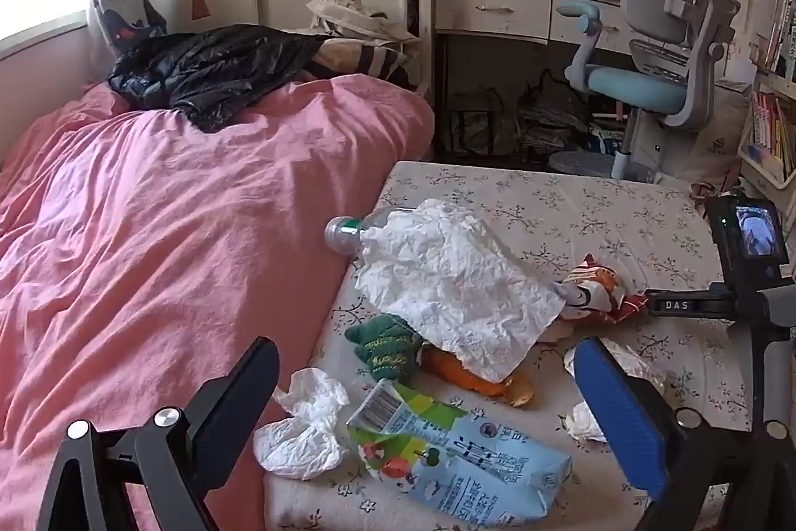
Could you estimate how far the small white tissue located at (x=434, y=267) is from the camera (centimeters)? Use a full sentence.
Relative to the camera, the small white tissue located at (x=434, y=267) sits at a depth of 27.1 cm.
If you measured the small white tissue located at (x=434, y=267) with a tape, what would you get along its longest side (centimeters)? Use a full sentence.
The longest side of the small white tissue located at (x=434, y=267) is approximately 15.0 cm.
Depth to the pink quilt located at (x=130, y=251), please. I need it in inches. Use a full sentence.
The camera sees the pink quilt located at (x=130, y=251) at a depth of 10.4 in.
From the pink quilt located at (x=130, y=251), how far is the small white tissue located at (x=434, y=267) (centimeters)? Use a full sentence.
The actual distance between the pink quilt located at (x=130, y=251) and the small white tissue located at (x=434, y=267) is close to 28.6 cm.
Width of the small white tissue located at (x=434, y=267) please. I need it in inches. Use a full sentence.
A gripper closing on the small white tissue located at (x=434, y=267) needs an opening of about 3.7 in.
